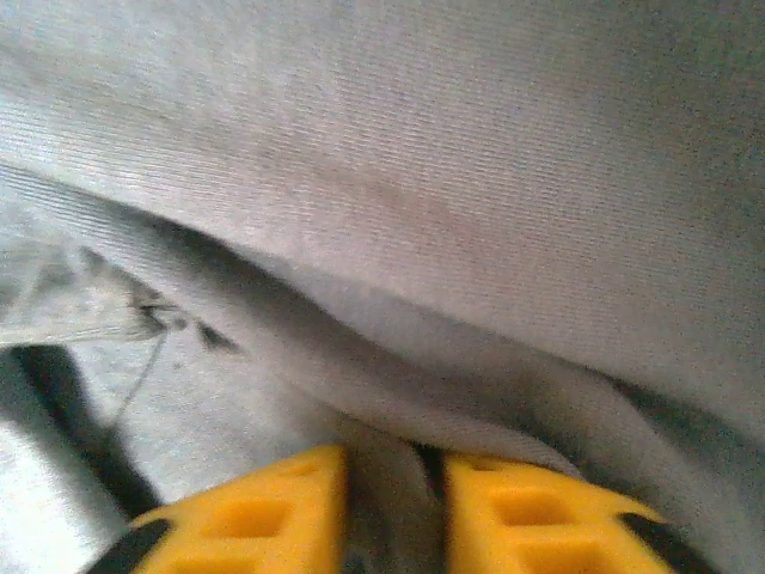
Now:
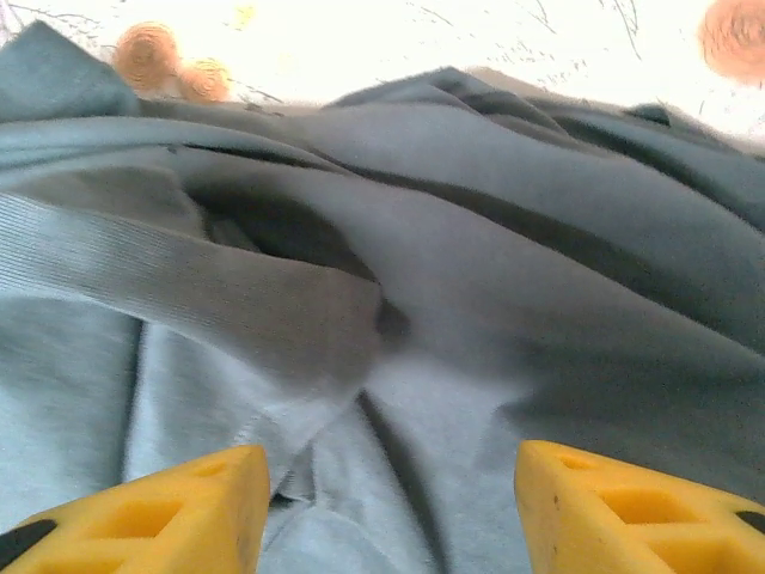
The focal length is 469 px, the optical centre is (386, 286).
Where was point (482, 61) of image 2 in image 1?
out of view
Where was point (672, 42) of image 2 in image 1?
out of view
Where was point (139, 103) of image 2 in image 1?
out of view
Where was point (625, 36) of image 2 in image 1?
out of view
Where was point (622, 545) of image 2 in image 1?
on the gripper
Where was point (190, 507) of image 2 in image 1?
on the gripper
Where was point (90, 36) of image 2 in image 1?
out of view
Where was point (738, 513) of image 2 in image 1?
on the gripper
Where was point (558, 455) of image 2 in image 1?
on the gripper
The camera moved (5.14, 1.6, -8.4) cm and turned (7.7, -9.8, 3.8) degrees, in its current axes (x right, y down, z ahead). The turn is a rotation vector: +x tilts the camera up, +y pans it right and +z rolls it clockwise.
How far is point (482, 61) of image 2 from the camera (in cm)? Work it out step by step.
Same point in image 1: out of view, so can't triangulate
Depth ≈ 21.4 cm
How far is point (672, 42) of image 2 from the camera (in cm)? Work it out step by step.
Same point in image 1: out of view, so can't triangulate
Depth ≈ 19.9 cm
